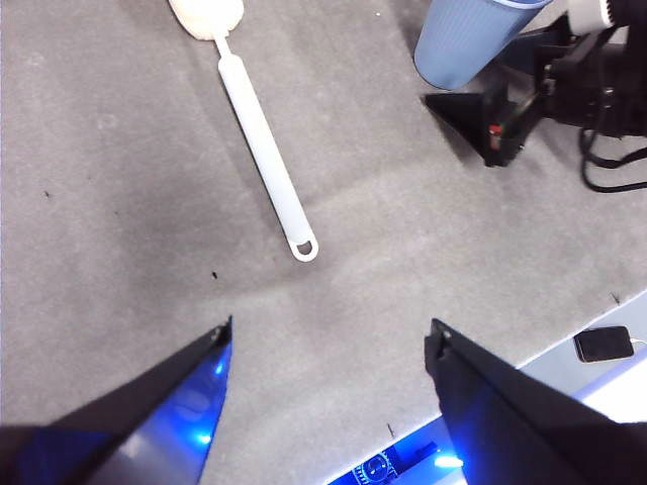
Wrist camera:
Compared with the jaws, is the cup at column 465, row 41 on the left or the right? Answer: right
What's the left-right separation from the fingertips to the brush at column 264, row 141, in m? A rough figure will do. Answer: left: 0.05 m
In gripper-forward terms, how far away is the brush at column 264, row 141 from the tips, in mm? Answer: 225 mm
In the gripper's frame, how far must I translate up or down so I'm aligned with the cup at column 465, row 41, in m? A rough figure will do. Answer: up: 0.09 m
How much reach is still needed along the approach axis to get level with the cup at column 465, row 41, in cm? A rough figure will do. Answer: 28 cm
